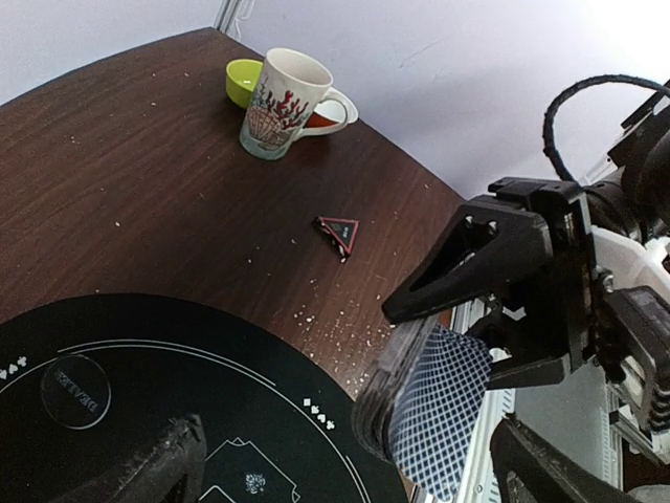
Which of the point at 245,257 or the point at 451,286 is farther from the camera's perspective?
the point at 245,257

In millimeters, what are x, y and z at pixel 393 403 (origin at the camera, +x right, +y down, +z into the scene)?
(16, 49, 113)

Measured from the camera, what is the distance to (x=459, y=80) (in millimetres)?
617

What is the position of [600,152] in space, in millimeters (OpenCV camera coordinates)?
(533, -229, 580)

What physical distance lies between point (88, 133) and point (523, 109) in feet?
2.441

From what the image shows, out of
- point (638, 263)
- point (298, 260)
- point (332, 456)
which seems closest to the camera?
point (638, 263)

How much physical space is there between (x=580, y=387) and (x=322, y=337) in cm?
57.1

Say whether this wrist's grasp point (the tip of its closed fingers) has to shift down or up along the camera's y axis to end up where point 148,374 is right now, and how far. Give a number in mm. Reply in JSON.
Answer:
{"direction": "down", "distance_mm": 43}

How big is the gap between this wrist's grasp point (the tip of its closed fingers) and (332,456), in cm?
24.4

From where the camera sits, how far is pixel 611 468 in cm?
50.3

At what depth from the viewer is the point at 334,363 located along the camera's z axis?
0.360 meters

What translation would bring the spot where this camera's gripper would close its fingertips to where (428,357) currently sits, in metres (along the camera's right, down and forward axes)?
(0.034, -0.012, 0.048)

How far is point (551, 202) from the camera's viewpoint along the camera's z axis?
14.0 cm

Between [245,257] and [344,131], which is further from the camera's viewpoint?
[344,131]

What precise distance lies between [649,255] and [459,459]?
4.44 inches

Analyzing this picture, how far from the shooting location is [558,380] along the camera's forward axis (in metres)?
0.156

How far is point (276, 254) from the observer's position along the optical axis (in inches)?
15.76

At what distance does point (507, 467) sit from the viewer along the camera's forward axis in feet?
0.264

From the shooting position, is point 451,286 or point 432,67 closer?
point 451,286

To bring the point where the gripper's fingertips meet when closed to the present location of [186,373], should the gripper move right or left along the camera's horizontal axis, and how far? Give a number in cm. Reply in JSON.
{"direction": "left", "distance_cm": 13.9}

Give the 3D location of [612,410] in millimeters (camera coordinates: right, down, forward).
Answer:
(630, 348, 614)

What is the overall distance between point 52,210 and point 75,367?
17.2 cm

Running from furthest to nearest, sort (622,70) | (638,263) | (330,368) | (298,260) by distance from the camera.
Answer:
1. (622,70)
2. (298,260)
3. (330,368)
4. (638,263)

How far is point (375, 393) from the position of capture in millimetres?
118

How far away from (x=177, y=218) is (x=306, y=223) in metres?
0.164

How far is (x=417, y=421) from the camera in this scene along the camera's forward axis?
0.123 metres

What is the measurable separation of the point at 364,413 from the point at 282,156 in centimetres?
44.0
